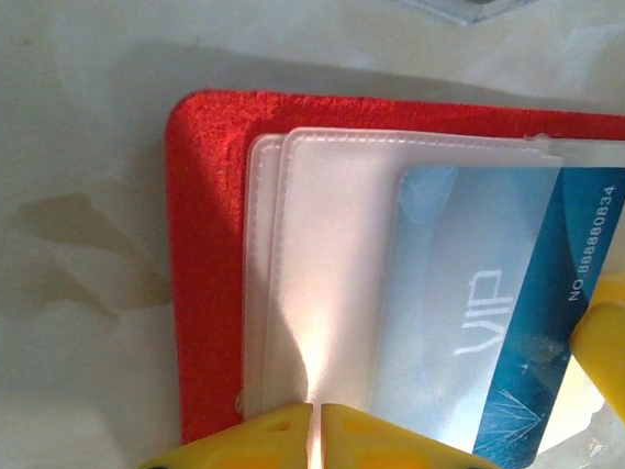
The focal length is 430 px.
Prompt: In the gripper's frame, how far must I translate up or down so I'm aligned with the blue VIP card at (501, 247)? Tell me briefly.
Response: The gripper should go 1.4 in up.

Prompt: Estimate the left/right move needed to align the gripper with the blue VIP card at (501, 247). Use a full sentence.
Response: Compared with the fingertips, the blue VIP card at (501, 247) sits off to the side by 1.6 in right.

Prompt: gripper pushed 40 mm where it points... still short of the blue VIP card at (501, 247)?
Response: No.

